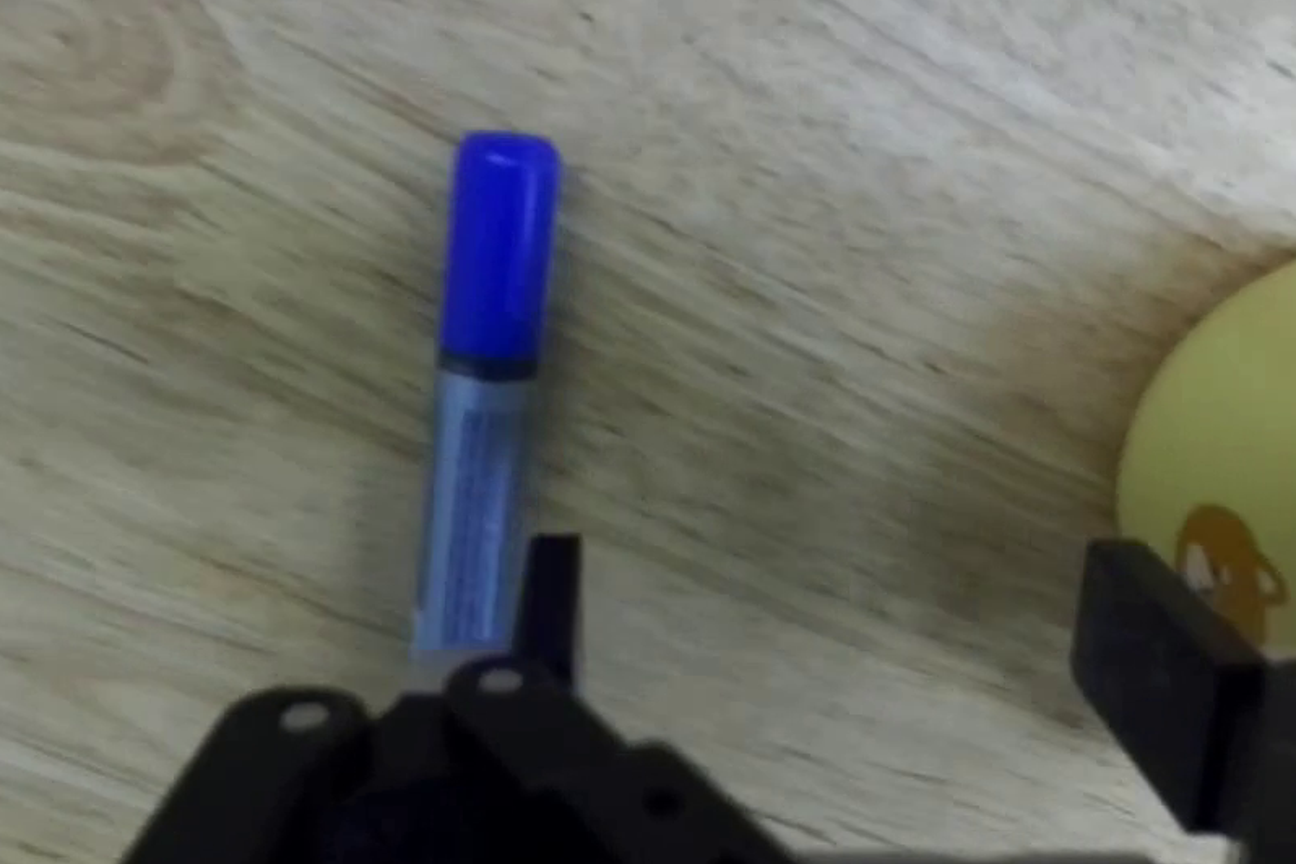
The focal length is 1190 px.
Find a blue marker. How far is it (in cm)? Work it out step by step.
Location: (504, 200)
Endpoints: (435, 404), (530, 413)
Apparent size = sqrt((530 - 435)^2 + (413 - 404)^2) = 95 px
Physical size: about 1.6 cm
Distance from the camera = focal length * physical size / apparent size = 1190 * 1.6 / 95 = 20.0 cm
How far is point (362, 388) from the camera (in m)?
0.21
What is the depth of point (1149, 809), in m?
0.26
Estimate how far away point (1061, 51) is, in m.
0.21
